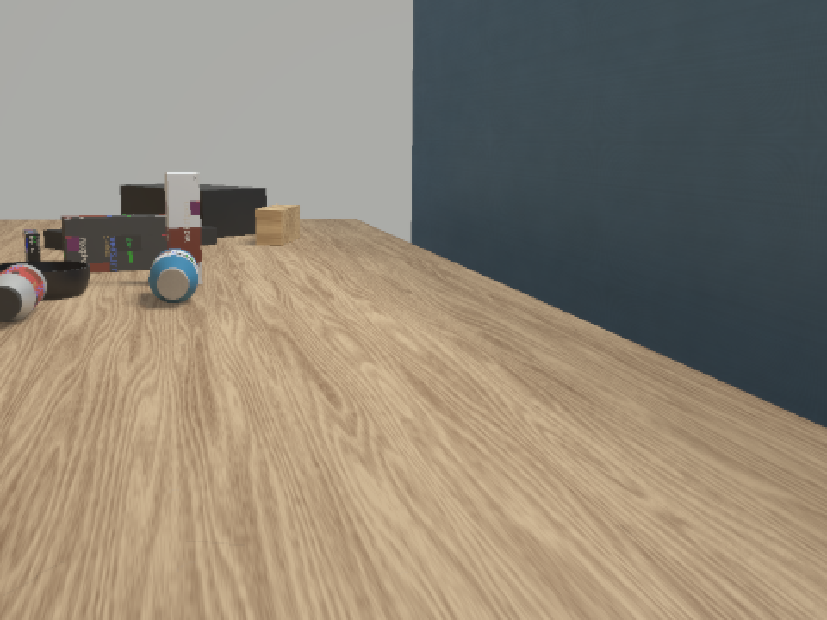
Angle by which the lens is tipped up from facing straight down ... 80 degrees
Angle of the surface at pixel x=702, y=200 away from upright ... 0 degrees
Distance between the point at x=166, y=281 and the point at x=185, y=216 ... 16.5 cm
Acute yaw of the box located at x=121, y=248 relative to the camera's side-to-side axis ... 28 degrees
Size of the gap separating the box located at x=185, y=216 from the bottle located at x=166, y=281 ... 5.0 cm
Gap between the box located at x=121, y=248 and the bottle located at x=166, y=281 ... 18.5 cm
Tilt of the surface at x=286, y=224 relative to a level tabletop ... 90 degrees
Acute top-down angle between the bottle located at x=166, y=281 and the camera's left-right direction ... 78 degrees
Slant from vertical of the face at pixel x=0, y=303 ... 0 degrees
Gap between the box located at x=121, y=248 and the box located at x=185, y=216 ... 12.2 cm
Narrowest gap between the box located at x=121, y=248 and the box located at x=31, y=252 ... 3.9 cm
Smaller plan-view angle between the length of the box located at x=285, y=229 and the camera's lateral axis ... 84 degrees
